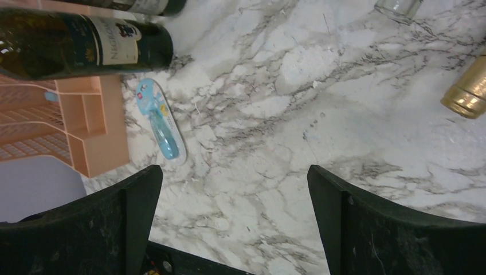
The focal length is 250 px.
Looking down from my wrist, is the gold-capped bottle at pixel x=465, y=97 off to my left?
nope
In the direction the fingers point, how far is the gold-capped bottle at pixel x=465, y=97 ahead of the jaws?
5.8 cm in the pointing direction.
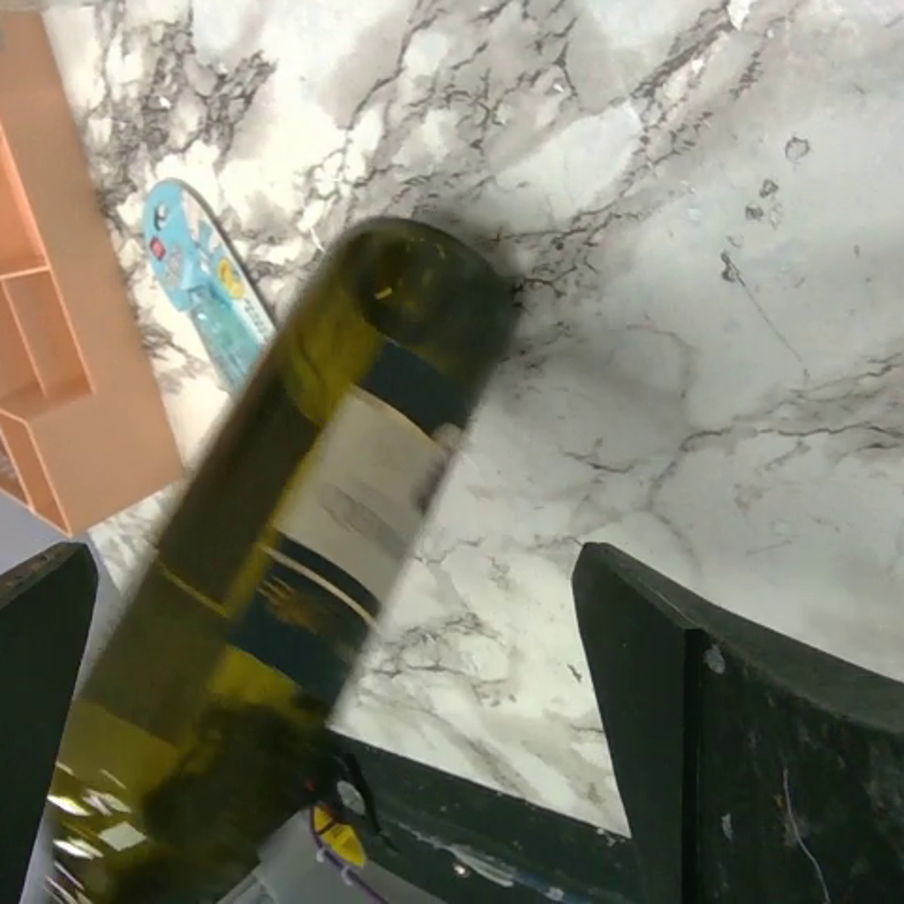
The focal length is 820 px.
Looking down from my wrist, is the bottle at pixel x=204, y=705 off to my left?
yep
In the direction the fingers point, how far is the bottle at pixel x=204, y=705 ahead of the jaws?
0.6 cm in the pointing direction.
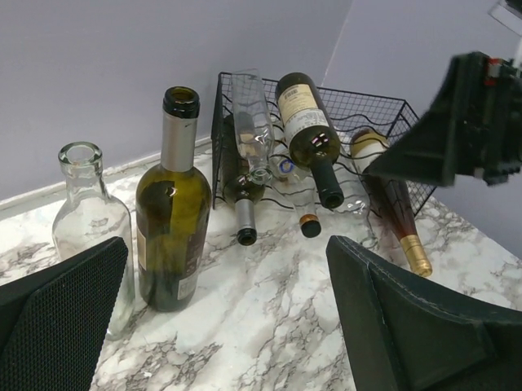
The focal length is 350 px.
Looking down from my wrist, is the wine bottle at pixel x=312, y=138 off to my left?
nope
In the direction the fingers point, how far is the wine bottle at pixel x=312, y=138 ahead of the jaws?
30.2 cm in the pointing direction.
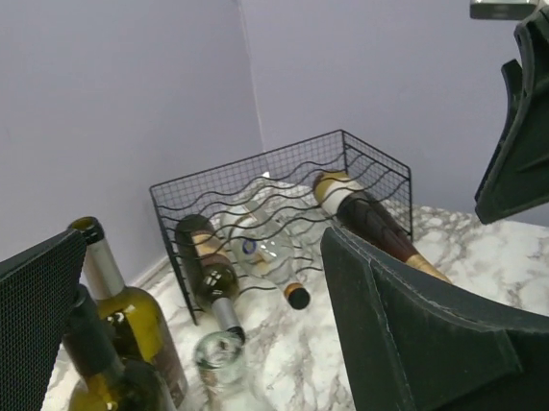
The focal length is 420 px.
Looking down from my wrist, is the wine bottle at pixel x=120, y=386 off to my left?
yep
